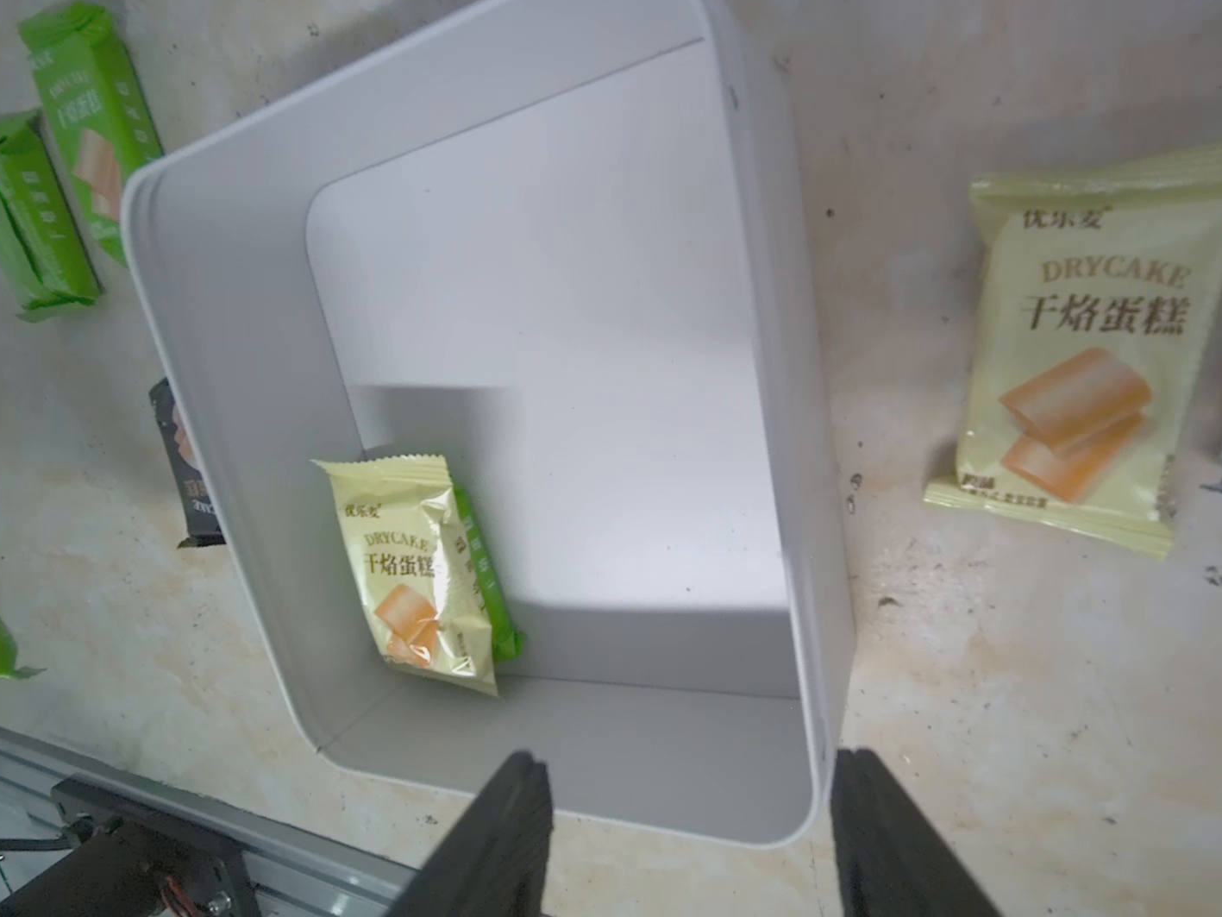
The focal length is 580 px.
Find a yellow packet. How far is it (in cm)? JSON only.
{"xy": [414, 572], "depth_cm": 19.4}
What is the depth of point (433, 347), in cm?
20.4
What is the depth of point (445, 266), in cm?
19.4
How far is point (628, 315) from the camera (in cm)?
17.7
